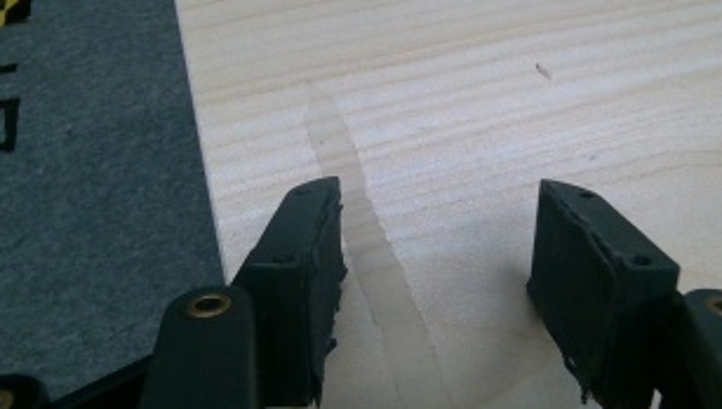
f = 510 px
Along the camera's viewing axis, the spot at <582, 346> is 7.4 centimetres out.
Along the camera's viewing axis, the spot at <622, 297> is 6.6 centimetres out.
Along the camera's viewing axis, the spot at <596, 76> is 13.4 centimetres out.
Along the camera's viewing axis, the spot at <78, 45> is 101.9 centimetres out.
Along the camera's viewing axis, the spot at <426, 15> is 14.7 centimetres out.
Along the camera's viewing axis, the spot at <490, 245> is 11.2 centimetres out.
